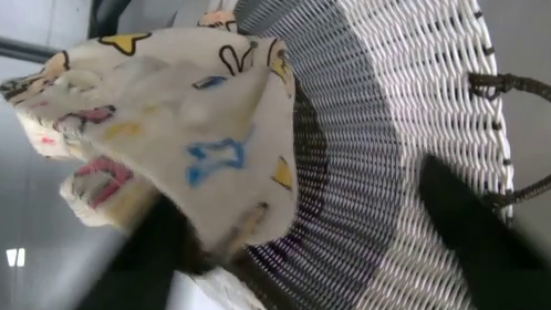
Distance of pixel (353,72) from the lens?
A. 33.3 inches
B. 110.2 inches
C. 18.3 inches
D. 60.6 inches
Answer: C
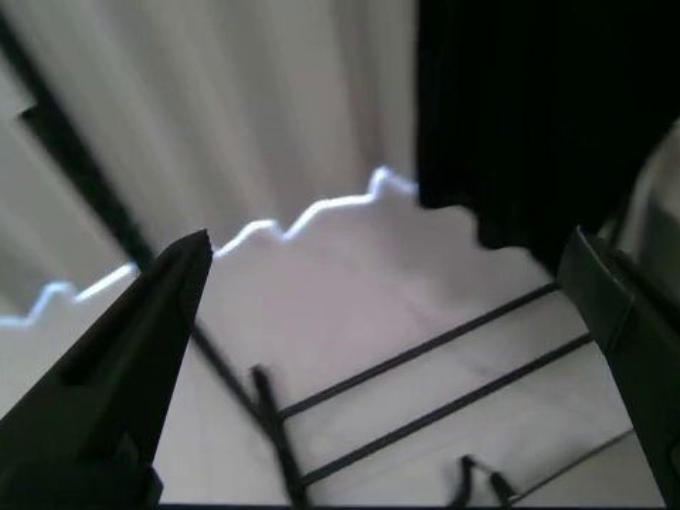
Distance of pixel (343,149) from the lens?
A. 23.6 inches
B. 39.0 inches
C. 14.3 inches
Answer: B
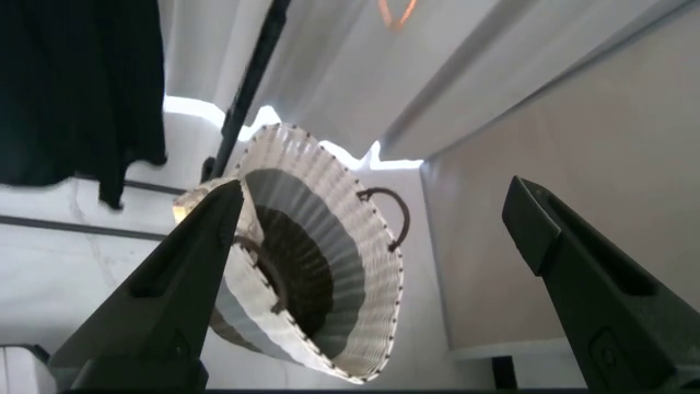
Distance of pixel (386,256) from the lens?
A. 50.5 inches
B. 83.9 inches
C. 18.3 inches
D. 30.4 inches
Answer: D
